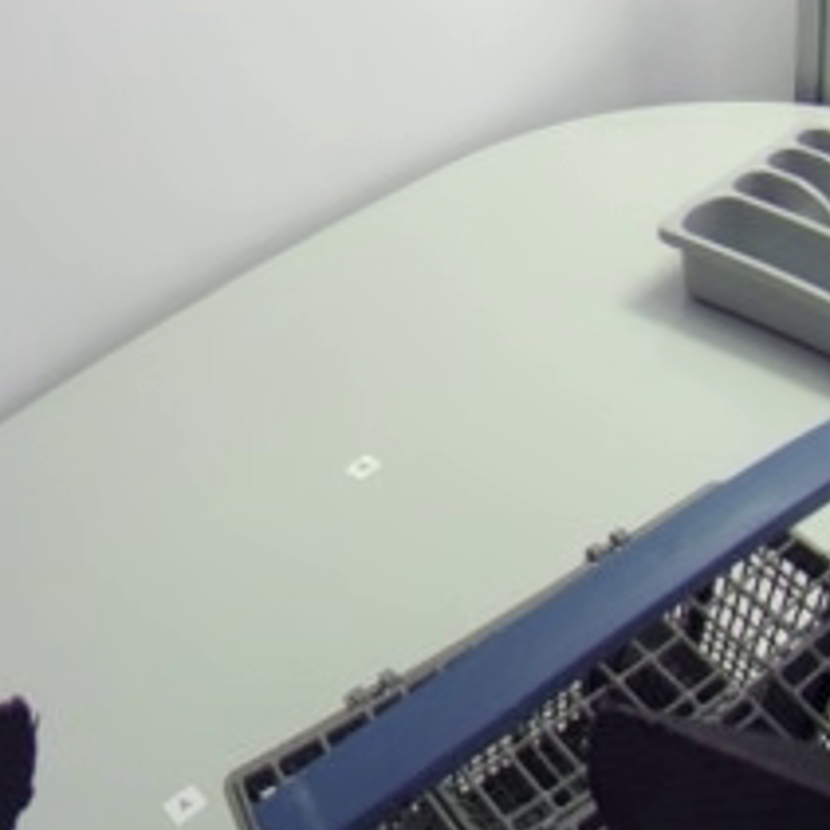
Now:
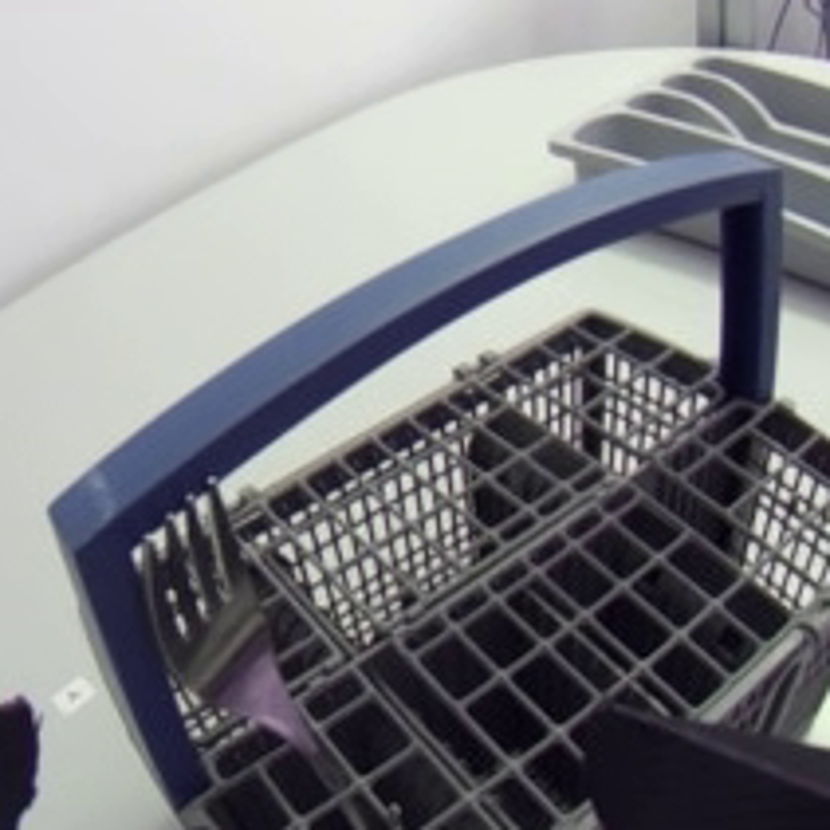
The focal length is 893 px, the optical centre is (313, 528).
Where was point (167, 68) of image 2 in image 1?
[267, 120]
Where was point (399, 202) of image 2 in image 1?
[502, 277]
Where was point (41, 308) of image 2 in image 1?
[138, 369]
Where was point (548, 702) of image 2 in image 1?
out of view
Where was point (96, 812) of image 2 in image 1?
out of view
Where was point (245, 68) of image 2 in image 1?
[346, 119]
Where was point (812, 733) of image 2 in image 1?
out of view
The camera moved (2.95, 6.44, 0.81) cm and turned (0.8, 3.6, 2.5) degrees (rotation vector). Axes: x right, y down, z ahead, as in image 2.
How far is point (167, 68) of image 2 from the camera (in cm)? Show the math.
Match in image 1: (267, 120)
Lens distortion: too large to triangulate
Estimated depth ≈ 68.8 cm
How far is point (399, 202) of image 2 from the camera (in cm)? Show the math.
Match in image 1: (502, 277)
Lens distortion: too large to triangulate
Estimated depth ≈ 66.4 cm
